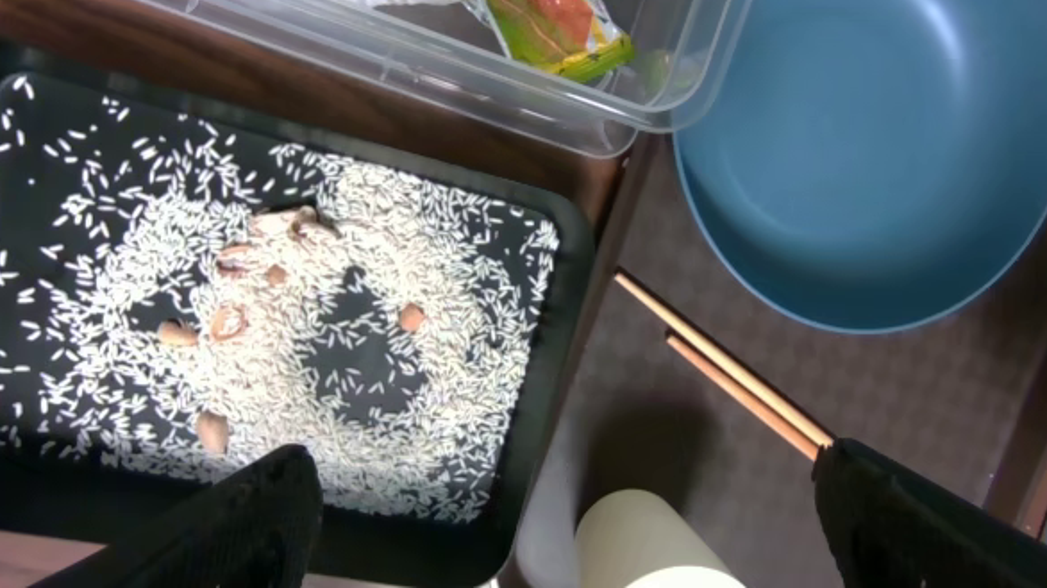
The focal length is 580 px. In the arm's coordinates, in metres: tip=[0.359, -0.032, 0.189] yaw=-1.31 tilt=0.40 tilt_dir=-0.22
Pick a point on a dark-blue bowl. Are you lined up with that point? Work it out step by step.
Dark-blue bowl: pixel (874, 151)
Where the gripper would land: (486, 294)
Gap right in the image ≈ 0.207 m
Gap up in the image ≈ 0.075 m
Image right, in the arm's axes = (cos(yaw), sin(yaw)) = (cos(-1.31), sin(-1.31)) = (0.258, -0.966)
Image up, in the arm's axes = (-sin(yaw), cos(yaw)) = (0.966, 0.258)
Move = gap right × image right + gap up × image up = 0.207 × (0.258, -0.966) + 0.075 × (0.966, 0.258) = (0.126, -0.181) m
Target = tip + move = (0.359, -0.032) + (0.126, -0.181) = (0.485, -0.213) m
Length of the move = √(0.126² + (-0.181)²) = 0.221 m
Lined up (within 0.02 m)? 0.221 ≥ 0.02, so no
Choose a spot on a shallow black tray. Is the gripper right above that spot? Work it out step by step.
Shallow black tray: pixel (77, 501)
Where the gripper would land: (486, 294)
Gap right in the image ≈ -0.182 m
Gap up in the image ≈ -0.088 m
Image right, in the arm's axes = (cos(yaw), sin(yaw)) = (cos(-1.31), sin(-1.31)) = (0.258, -0.966)
Image up, in the arm's axes = (-sin(yaw), cos(yaw)) = (0.966, 0.258)
Move = gap right × image right + gap up × image up = -0.182 × (0.258, -0.966) + (-0.088) × (0.966, 0.258) = (-0.132, 0.153) m
Target = tip + move = (0.359, -0.032) + (-0.132, 0.153) = (0.227, 0.121) m
Length of the move = √((-0.132)² + 0.153²) = 0.202 m
Lined up (within 0.02 m)? 0.202 ≥ 0.02, so no
